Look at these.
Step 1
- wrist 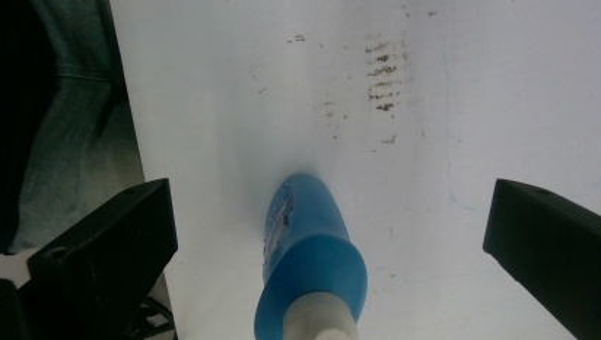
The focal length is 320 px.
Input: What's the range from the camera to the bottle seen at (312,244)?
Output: Close to 16.3 centimeters.
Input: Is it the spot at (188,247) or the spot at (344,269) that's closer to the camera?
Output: The spot at (344,269), I think.
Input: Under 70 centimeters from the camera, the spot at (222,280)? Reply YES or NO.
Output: YES
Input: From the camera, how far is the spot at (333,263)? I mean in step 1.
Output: Its depth is about 16.0 centimeters.
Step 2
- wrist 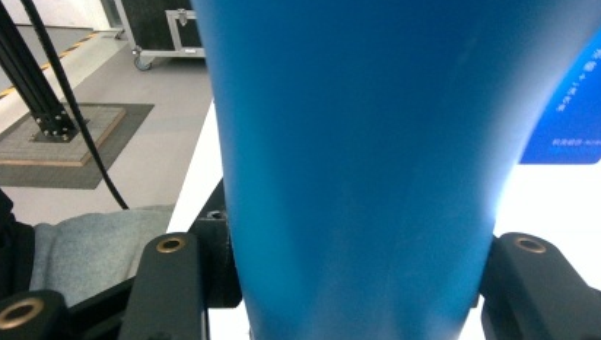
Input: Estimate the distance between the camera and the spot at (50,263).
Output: 30.6 centimeters or so.
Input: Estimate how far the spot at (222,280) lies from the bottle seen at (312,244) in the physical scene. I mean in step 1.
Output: About 20.1 centimeters.
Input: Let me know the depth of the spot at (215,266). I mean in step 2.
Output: About 7.7 centimeters.
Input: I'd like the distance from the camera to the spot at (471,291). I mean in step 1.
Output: Approximately 34.6 centimeters.
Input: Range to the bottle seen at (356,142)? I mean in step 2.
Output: About 4.5 centimeters from the camera.
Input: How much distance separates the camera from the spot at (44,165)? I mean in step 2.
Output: 124.7 centimeters or so.
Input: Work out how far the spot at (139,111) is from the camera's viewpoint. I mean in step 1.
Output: Maybe 29.4 centimeters.
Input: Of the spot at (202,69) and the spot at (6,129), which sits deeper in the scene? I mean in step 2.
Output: It would be the spot at (202,69).
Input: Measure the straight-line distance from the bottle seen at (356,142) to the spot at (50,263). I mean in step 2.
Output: The distance is about 37.5 centimeters.
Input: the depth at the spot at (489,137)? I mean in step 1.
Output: Depth: 31.6 centimeters.
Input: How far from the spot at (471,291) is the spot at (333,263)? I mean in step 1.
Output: Around 26.8 centimeters, point to point.
